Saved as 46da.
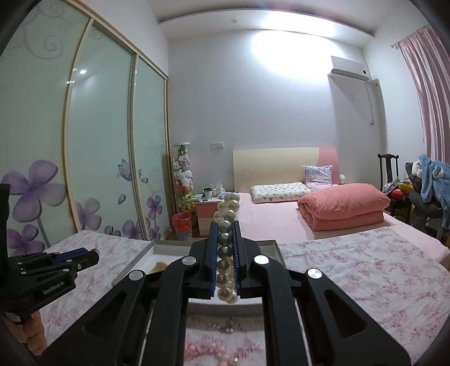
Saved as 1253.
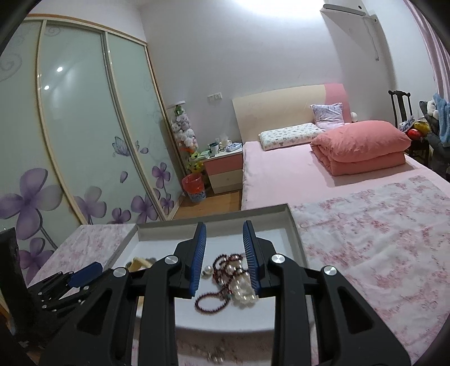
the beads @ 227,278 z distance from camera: 0.2 m.
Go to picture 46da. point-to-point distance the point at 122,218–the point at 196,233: 1.0 m.
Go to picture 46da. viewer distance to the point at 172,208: 2.3 m.
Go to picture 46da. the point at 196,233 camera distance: 2.1 m.
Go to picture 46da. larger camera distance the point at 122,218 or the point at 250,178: The point at 250,178.
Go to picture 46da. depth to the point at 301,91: 2.0 m.
